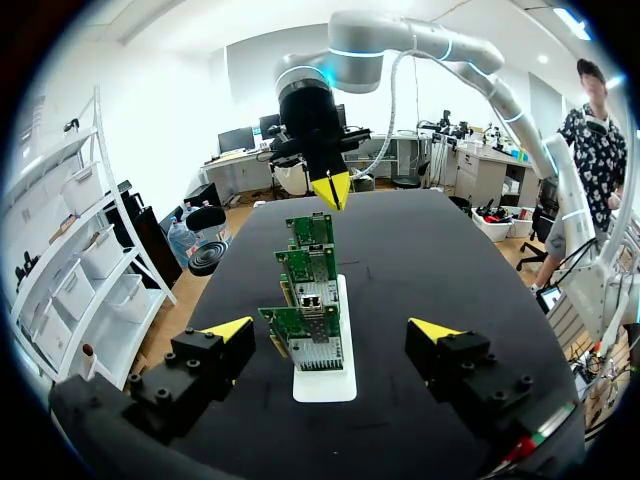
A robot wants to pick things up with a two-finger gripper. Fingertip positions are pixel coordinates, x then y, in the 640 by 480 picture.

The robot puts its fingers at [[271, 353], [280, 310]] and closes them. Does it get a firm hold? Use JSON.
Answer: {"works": true}

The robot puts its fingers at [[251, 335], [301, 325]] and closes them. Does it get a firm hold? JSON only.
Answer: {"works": false, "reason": "finger_hits_object"}

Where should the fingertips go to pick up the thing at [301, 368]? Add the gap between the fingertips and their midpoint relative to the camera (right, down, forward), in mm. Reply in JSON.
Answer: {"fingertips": [[255, 322], [352, 325]], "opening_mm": 87, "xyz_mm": [-24, 68, 169]}

